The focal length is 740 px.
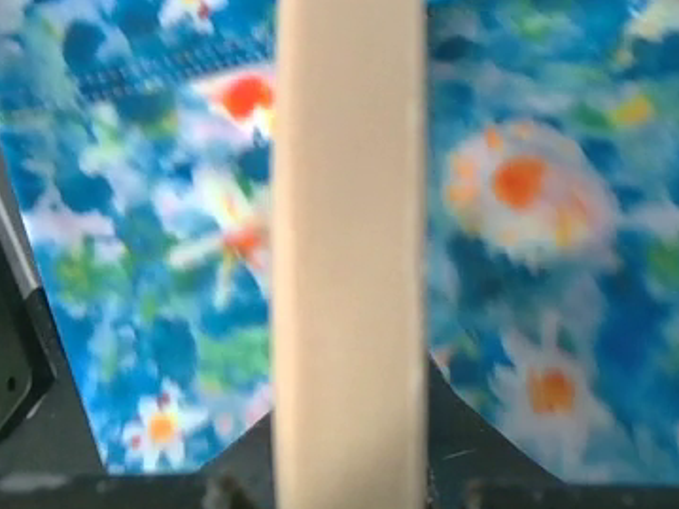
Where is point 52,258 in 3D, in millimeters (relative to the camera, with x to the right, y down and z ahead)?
(-69, 1, 181)

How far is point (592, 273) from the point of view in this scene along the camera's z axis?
16.3 centimetres

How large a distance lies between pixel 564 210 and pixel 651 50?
40 millimetres

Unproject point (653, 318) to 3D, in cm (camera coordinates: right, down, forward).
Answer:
(6.9, 1.4, 15.8)

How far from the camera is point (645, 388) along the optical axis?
0.16 meters

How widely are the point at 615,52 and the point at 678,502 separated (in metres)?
0.15

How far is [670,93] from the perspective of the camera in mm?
160

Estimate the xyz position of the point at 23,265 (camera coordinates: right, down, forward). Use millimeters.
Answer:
(-145, 5, 345)

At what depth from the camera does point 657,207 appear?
159 millimetres

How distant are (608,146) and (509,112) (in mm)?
24

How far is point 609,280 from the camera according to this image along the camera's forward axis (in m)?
0.16

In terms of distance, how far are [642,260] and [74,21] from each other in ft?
0.48

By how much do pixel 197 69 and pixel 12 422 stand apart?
8.56 inches

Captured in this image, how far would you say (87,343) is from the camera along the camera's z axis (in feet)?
0.60

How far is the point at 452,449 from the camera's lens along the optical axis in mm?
87

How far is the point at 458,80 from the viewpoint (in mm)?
176

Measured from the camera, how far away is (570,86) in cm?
16.8
